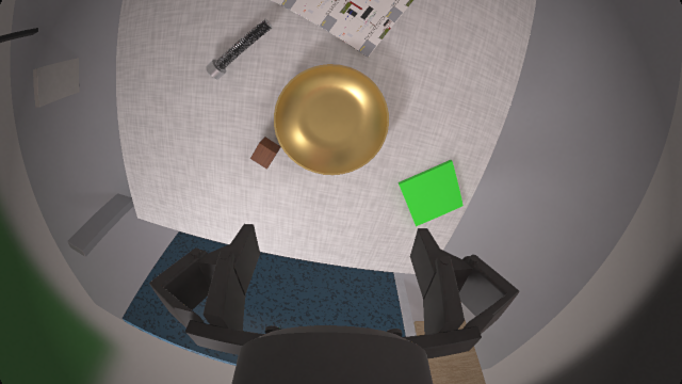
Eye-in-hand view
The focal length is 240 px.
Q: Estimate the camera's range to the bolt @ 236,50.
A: 28.4 centimetres or so.
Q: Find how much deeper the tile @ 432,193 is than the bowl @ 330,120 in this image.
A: My estimate is 6.0 centimetres.
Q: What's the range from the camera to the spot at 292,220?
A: Roughly 46.0 centimetres from the viewpoint.
